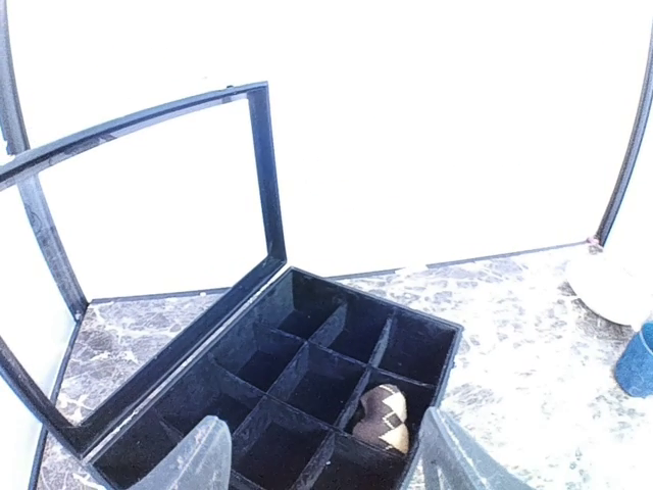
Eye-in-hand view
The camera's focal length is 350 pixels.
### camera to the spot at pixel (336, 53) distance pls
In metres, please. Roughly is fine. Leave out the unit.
0.39

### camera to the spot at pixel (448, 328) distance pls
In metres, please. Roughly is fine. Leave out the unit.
0.38

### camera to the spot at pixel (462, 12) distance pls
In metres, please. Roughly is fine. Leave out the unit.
0.38

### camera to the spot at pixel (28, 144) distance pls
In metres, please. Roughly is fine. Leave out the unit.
0.35

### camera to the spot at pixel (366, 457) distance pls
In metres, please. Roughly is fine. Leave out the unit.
0.29

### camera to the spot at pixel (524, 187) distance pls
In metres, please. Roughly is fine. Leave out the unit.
0.58

